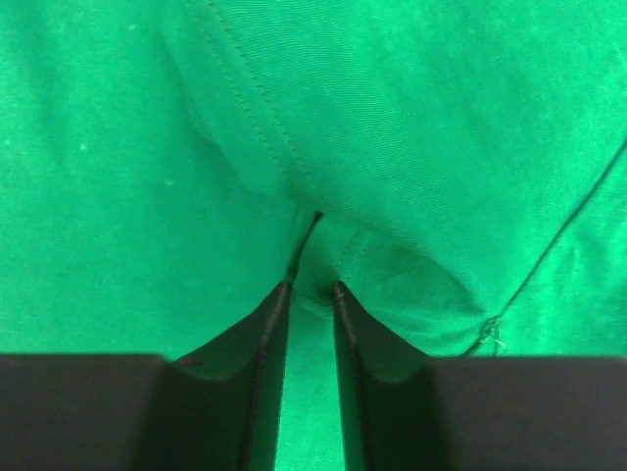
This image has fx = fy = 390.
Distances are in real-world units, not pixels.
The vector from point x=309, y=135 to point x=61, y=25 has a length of 87 mm.
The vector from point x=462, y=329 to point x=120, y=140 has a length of 146 mm.
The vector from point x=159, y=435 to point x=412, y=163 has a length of 117 mm.
